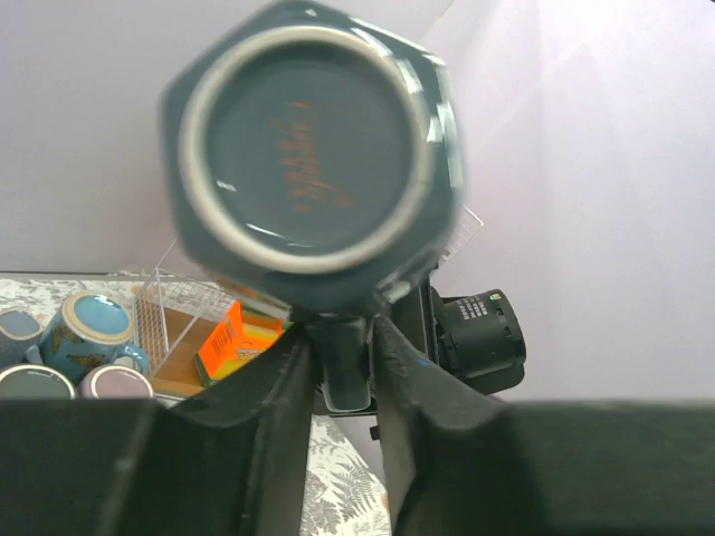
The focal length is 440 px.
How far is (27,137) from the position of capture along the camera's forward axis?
523 millimetres

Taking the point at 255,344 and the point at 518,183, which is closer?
the point at 255,344

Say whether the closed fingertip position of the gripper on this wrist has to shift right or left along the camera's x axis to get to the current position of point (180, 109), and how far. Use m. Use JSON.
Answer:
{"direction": "left", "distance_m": 0.031}

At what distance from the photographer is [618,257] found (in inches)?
28.01

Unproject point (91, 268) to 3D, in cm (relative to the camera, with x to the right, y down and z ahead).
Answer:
(-43.8, -0.6, 73.9)

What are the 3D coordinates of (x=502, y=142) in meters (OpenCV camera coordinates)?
(0.281, -0.238, 0.800)

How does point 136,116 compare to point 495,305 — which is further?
point 136,116

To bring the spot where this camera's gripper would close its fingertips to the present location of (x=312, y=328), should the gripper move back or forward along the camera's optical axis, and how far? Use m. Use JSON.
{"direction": "back", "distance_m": 0.034}

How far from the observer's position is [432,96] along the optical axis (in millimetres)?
83

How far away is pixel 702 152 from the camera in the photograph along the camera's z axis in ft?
2.165

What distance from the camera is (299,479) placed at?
104mm

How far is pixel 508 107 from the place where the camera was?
2.613ft

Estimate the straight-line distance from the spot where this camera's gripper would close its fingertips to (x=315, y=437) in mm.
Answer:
719

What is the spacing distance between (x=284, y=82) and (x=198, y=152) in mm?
21

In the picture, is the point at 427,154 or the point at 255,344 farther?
the point at 255,344

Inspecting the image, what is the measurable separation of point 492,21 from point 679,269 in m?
0.544

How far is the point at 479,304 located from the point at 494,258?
1.749ft

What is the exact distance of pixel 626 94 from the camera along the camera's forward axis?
707 mm

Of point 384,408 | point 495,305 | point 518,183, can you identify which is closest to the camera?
point 384,408

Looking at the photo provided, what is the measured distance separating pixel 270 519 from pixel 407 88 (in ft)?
0.261

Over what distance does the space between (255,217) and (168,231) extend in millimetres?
791

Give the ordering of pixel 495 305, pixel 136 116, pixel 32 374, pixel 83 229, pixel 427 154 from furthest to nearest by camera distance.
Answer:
pixel 83 229 > pixel 136 116 > pixel 32 374 > pixel 495 305 > pixel 427 154

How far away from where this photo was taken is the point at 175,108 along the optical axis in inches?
3.35

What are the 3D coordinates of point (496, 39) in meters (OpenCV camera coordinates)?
(0.275, -0.433, 0.809)

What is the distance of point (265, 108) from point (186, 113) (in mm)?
15

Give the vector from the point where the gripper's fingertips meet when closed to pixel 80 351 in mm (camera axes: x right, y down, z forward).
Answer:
(-301, 71, 340)

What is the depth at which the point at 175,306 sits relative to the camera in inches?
32.21
